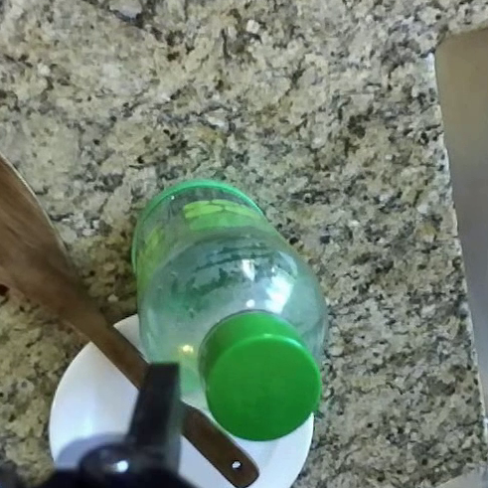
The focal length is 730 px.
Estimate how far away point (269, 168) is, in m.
0.487
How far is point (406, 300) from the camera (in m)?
0.533
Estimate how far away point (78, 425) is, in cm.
51.6
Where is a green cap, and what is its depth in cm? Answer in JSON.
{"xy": [260, 373], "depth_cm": 25.5}
